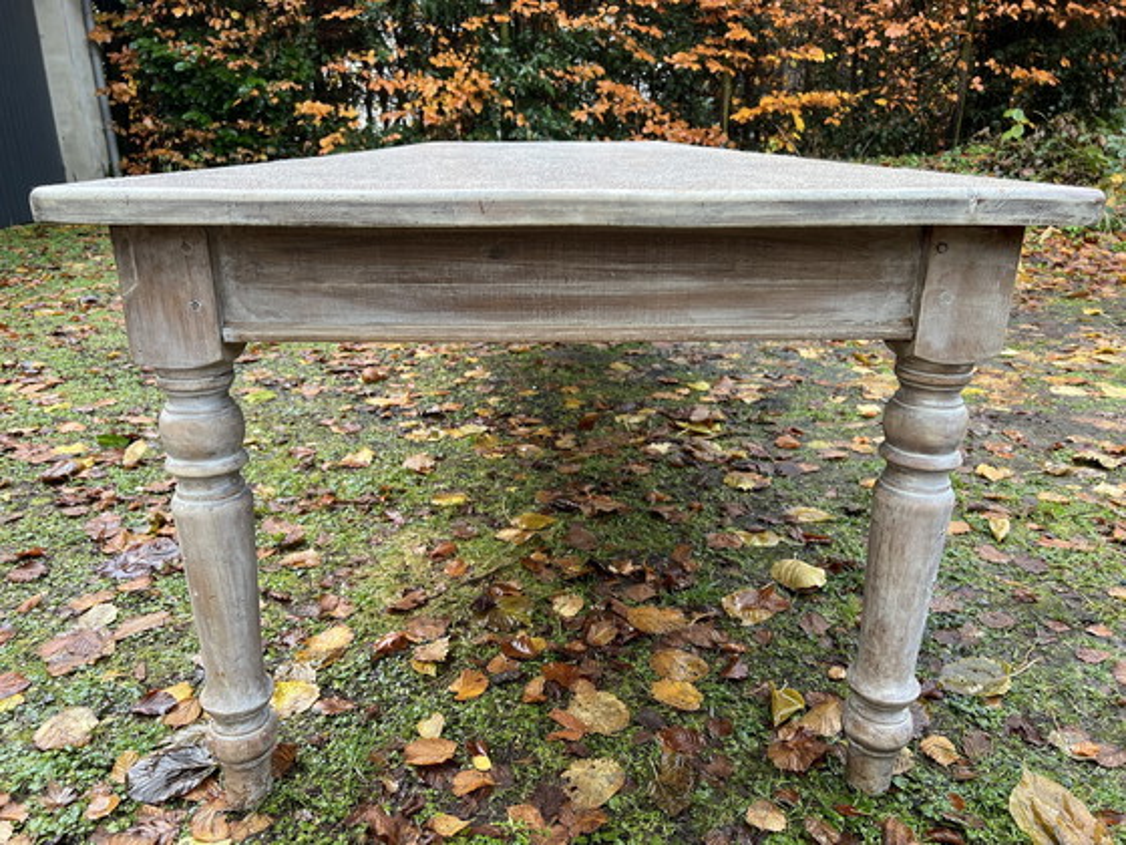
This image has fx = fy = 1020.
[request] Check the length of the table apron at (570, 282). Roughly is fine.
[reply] 2ft
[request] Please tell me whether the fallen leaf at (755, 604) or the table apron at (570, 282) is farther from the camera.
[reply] The fallen leaf
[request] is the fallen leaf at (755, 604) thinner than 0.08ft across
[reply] No
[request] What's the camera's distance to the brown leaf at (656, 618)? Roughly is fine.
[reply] 4ft
